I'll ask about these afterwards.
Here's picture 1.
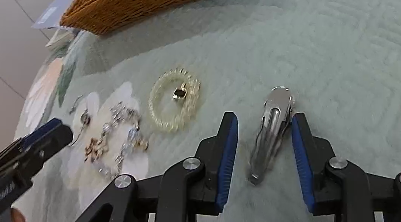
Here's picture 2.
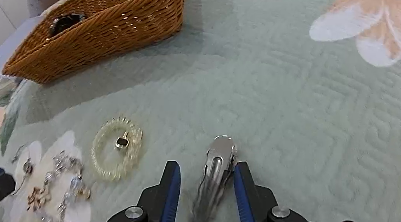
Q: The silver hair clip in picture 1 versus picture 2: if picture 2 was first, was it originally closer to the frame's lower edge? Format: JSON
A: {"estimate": "yes"}
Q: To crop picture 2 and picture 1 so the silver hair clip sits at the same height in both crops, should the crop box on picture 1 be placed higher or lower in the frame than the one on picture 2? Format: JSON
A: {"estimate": "higher"}
